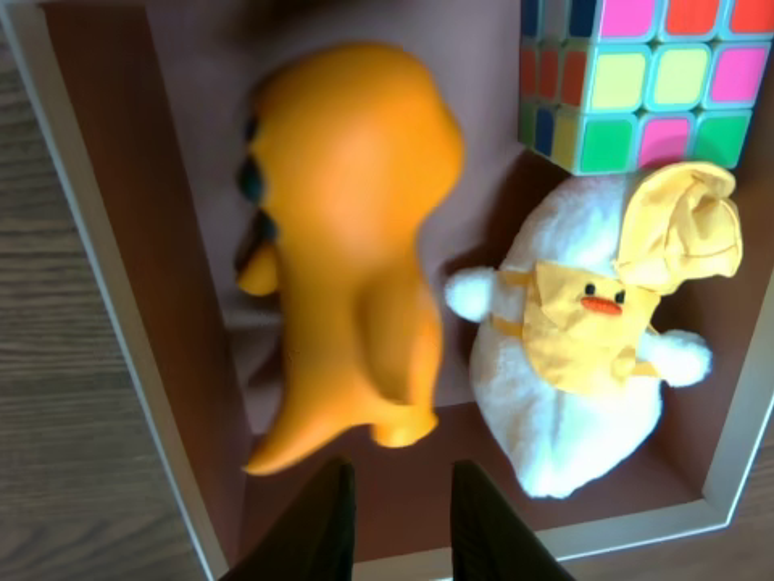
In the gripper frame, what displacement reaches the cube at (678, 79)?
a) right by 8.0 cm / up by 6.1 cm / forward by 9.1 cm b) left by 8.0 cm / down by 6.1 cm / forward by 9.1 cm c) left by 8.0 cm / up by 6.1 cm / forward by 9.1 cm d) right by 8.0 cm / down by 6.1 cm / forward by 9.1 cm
a
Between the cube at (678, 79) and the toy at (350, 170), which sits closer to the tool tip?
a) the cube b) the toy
b
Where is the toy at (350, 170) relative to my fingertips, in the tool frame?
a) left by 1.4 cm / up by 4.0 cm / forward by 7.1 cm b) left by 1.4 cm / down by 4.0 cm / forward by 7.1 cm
a
